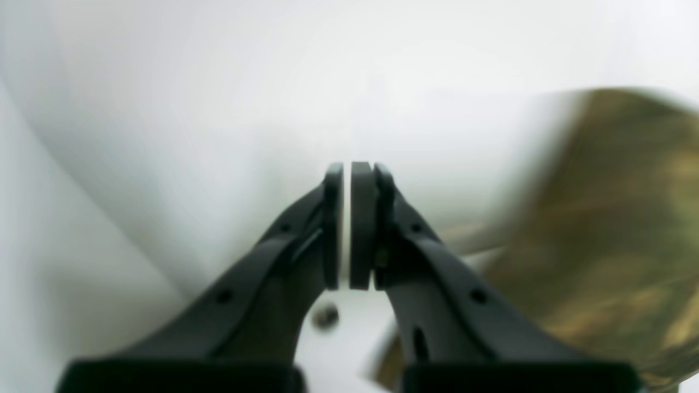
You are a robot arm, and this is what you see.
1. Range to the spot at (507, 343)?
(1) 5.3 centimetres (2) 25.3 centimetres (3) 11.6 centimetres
1
